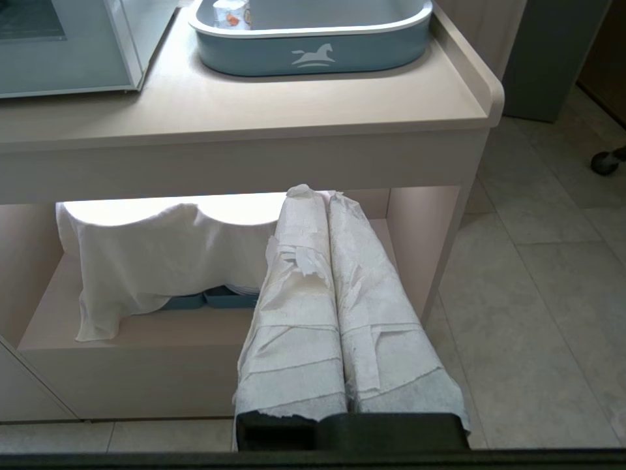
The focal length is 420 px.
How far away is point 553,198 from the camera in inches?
65.88

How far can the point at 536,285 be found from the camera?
139.1 centimetres

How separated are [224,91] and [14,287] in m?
0.632

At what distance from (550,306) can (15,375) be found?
1.468 metres

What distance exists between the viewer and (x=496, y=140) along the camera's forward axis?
192.1 centimetres

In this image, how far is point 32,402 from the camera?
0.977 m

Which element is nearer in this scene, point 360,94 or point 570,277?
point 360,94

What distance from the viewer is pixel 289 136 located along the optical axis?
48.1 centimetres

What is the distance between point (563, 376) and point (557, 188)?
82.2 cm

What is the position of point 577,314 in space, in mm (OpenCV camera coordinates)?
(808, 245, 1323)

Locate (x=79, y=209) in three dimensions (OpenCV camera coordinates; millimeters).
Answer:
(-423, -47, 735)

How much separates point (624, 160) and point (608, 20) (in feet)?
2.477

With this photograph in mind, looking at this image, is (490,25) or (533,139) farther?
(533,139)

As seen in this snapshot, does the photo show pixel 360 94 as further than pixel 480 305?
No

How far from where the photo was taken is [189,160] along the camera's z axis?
50.0 centimetres

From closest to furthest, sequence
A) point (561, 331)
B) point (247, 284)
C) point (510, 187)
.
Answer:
point (247, 284) < point (561, 331) < point (510, 187)

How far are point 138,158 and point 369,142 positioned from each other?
27.7 cm

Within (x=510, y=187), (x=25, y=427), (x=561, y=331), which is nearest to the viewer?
(x=25, y=427)

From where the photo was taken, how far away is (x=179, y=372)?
0.893 metres

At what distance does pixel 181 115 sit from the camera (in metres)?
0.496

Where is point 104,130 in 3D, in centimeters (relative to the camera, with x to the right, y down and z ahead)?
(-24.3, -12.1, 47.4)

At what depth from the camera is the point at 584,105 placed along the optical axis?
83.78 inches

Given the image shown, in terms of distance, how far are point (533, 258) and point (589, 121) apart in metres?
1.010
